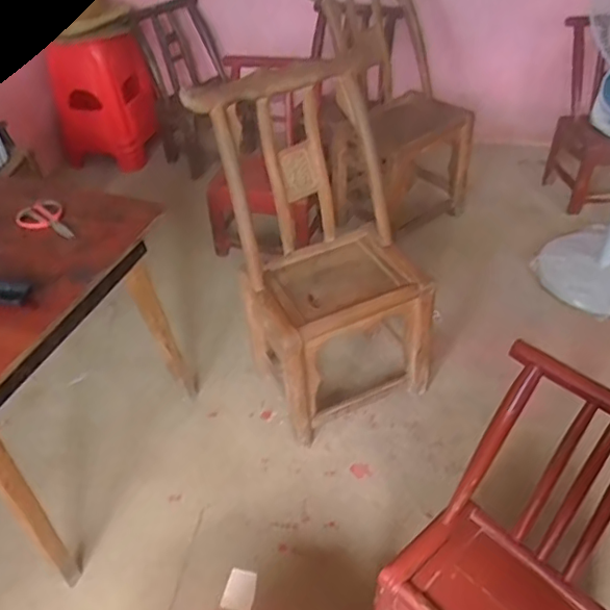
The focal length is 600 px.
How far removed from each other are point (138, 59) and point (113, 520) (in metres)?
1.954

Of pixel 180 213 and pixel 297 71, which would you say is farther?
pixel 180 213

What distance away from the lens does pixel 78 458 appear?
64.52 inches

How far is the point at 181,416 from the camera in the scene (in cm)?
171.1

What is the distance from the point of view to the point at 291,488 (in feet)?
5.139

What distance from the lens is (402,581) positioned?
1.074 meters

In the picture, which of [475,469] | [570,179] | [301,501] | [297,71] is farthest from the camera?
[570,179]

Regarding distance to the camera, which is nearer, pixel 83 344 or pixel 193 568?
pixel 193 568

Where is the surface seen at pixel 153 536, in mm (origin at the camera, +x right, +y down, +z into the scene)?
(-384, 587, 1510)

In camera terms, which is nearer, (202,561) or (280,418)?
(202,561)

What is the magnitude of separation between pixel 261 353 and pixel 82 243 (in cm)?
62.6

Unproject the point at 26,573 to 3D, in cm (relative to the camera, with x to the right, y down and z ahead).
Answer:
(-65.6, 63.1, 140.4)

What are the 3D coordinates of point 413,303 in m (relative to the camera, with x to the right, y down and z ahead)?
(0.275, -0.004, 1.505)

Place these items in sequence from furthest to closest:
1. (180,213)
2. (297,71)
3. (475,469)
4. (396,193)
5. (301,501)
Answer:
(180,213) → (396,193) → (301,501) → (297,71) → (475,469)

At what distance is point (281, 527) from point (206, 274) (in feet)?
3.476

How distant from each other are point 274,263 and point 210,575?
77.0 cm

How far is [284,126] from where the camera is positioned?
1.977 metres

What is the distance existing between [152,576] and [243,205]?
908 mm

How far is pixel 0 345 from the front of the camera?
1.103 m

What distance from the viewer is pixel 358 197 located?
2190 mm

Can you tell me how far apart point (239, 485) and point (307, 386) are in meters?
0.337

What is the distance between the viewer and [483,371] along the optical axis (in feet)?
6.071

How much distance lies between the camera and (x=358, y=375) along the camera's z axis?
184.2cm
